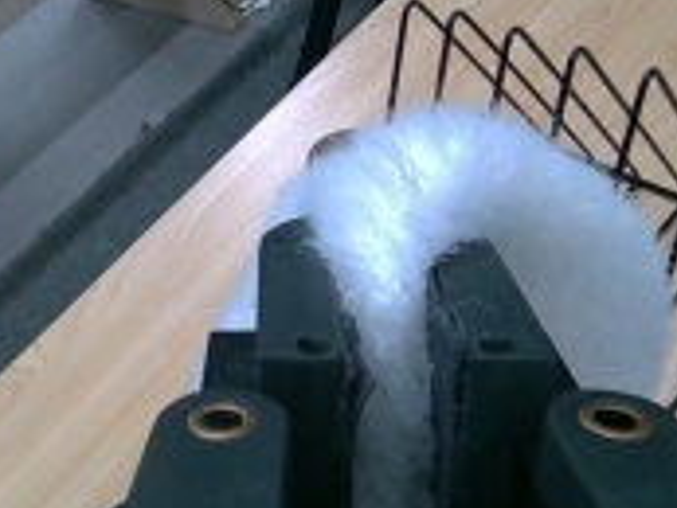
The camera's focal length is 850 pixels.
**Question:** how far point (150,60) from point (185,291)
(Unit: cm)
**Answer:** 142.4 centimeters

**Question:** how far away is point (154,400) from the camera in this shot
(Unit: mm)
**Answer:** 509 millimeters

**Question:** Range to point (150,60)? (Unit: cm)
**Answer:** 187.1 centimeters

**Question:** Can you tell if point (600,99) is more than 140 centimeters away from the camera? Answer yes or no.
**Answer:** no

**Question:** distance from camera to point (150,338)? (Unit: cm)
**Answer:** 54.2 centimeters

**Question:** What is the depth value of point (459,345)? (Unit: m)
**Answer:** 0.081 meters

